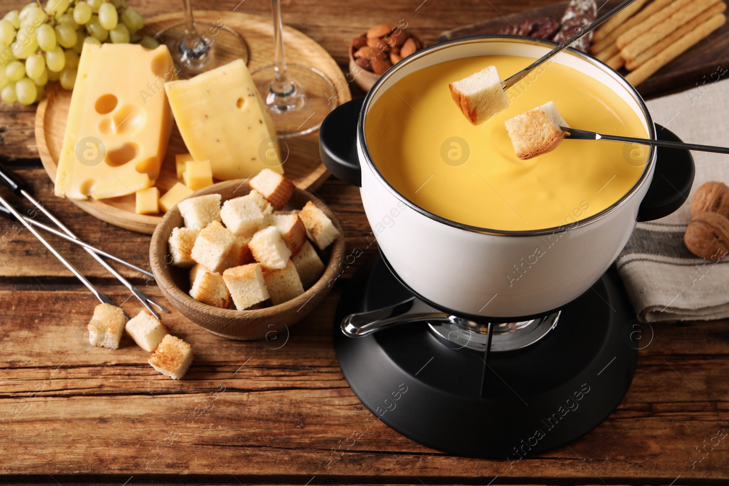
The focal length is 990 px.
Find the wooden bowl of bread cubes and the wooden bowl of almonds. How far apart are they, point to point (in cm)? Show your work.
Wooden bowl of bread cubes: pixel (247, 255), depth ~ 72.9 cm
Wooden bowl of almonds: pixel (380, 52), depth ~ 89.5 cm
Offset across the image ~ 20.9 cm
Depth offset = 89.5 - 72.9 = 16.6 cm
Straight-line distance = sqrt(offset across the image**2 + depth offset**2) = sqrt(20.9**2 + 16.6**2) = 26.7 cm
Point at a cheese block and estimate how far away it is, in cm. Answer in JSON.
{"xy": [116, 122], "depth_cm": 83.7}
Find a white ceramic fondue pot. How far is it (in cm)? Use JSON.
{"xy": [486, 251], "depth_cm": 55.6}
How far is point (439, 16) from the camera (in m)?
0.992
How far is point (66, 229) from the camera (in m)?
0.796
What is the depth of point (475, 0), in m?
1.009
